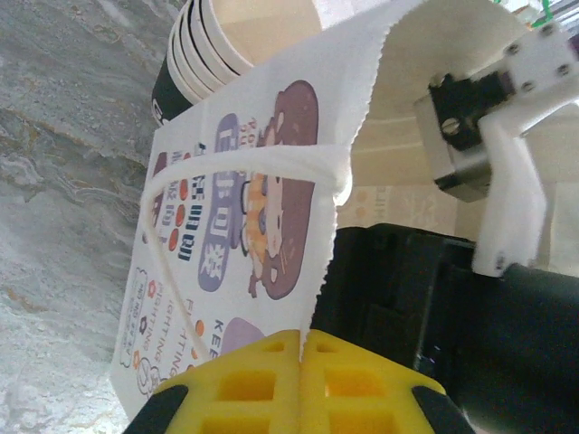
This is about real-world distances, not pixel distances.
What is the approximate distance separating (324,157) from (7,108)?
32.1cm

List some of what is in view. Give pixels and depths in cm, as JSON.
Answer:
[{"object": "takeout coffee cup", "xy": [201, 47], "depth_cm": 22.6}, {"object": "white printed paper bag", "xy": [236, 237], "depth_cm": 14.0}]

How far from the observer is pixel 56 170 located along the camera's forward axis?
0.299 meters

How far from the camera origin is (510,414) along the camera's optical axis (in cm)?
9.4

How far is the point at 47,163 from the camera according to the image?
0.296 metres

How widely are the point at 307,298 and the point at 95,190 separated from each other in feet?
0.951

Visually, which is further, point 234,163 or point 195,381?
point 234,163

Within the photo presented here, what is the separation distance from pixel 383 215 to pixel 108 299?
0.246m

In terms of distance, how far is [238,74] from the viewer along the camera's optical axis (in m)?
0.222

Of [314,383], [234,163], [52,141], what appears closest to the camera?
[314,383]

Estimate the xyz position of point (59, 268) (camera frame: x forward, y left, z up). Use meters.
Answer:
(0.292, 0.195, -0.042)

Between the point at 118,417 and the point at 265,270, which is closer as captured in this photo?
the point at 265,270

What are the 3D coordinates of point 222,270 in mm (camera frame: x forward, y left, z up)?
(148, 30, -22)

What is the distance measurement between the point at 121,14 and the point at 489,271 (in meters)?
0.397

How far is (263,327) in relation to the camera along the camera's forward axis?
0.386 ft

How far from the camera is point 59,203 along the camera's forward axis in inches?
11.72

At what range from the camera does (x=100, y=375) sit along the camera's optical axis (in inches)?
11.81

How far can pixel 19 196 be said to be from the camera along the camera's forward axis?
0.283 m
